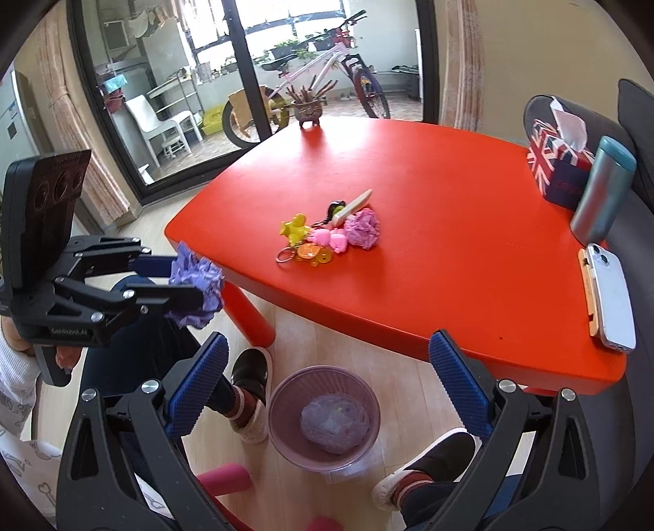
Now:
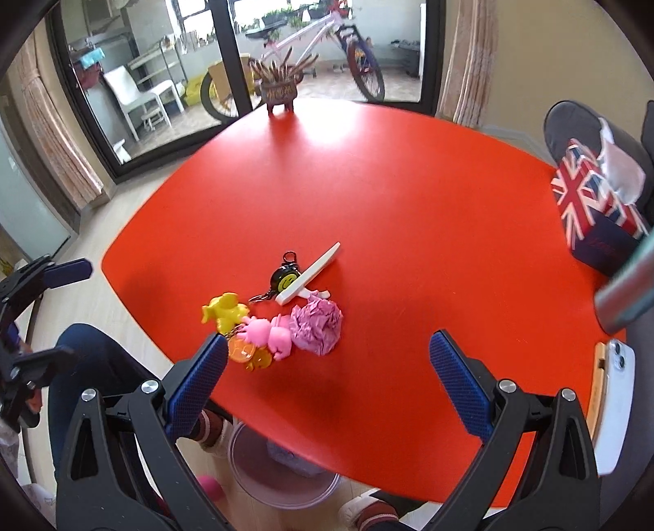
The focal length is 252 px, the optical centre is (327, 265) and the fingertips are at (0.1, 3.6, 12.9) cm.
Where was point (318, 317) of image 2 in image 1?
[365, 216]
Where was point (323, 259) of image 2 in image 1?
[361, 197]
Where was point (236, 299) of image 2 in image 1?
[304, 220]
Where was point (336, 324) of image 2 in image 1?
[376, 225]
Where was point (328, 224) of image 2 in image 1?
[361, 187]
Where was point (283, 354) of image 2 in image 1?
[340, 249]
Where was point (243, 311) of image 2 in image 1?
[309, 229]
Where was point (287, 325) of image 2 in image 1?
[343, 232]
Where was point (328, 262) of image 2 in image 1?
[365, 199]
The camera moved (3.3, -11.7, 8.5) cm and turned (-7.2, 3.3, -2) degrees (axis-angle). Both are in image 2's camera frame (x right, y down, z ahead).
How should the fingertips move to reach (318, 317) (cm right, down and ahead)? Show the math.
Same point in image 1: (365, 216)
Lens distortion: small
Without the rotation = (365, 216) rotated by (7.2, -3.3, 2) degrees = (354, 184)
Parallax in y = 184 - 317 = -133 px
Pixels from centre = 184 - 265 = -81 px
Depth = (focal length · move down - pixels from centre · move ahead) / parallax = (252 · (-11.7) - (-81) · 8.5) / (-133) = (-2948.4 - (-688.5)) / (-133) = -2259.9 / (-133) = 17.0 cm
Right of the camera = (x - centre x) · depth / focal length = (318 - 327) · 17.0 / 252 = -0.6 cm
Down from the camera = (y - centre y) · depth / focal length = (317 - 265) · 17.0 / 252 = 3.5 cm
From the fingertips = (right, down, depth) - fingertips = (-0.6, 3.5, 17.0) - (0.1, 3.6, 12.9) = (-0.7, -0.1, 4.1) cm
Between the fingers? no
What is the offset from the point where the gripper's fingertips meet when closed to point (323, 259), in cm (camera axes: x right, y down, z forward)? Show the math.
Same point in image 1: (361, 197)
Lens distortion: small
Without the rotation = (361, 197) rotated by (7.2, -3.3, 2) degrees = (350, 163)
Parallax in y = 163 - 259 = -96 px
Pixels from centre = 163 - 265 = -102 px
Depth = (focal length · move down - pixels from centre · move ahead) / parallax = (252 · (-11.7) - (-102) · 8.5) / (-96) = (-2948.4 - (-867)) / (-96) = -2081.4 / (-96) = 21.7 cm
Right of the camera = (x - centre x) · depth / focal length = (323 - 327) · 21.7 / 252 = -0.3 cm
Down from the camera = (y - centre y) · depth / focal length = (259 - 265) · 21.7 / 252 = -0.5 cm
From the fingertips = (right, down, depth) - fingertips = (-0.3, -0.5, 21.7) - (0.1, 3.6, 12.9) = (-0.4, -4.1, 8.8) cm
Between the fingers? no
